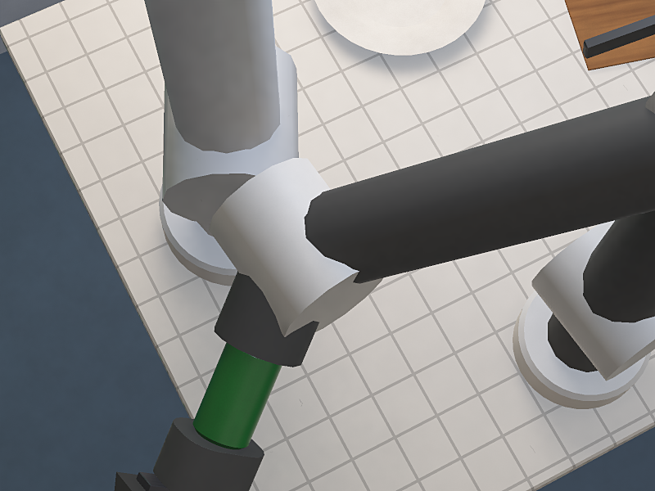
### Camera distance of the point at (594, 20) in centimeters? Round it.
approx. 118 cm

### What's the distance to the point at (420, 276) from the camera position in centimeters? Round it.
approx. 109 cm

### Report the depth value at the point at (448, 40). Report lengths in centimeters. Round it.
approx. 115 cm

